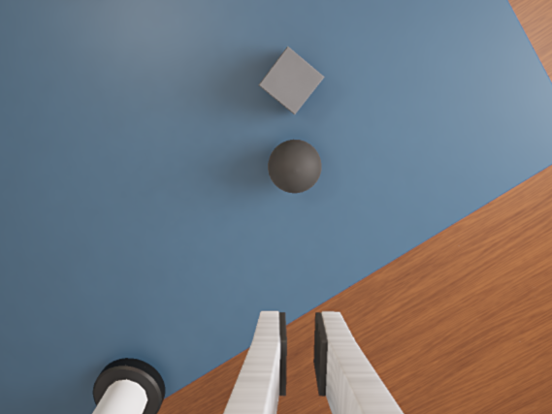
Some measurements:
the ball @ x=294, y=166 distance from viewpoint:
43.1 cm
lens-to-spot at pixel x=467, y=136 distance:
47.4 cm
greater camera distance (the cube @ x=291, y=80, the spot at pixel x=301, y=314):
The spot at pixel x=301, y=314
farther from viewpoint the spot at pixel x=178, y=98 vs the spot at pixel x=414, y=413:
The spot at pixel x=414, y=413
viewer distance to the spot at pixel x=71, y=271:
53.0 cm
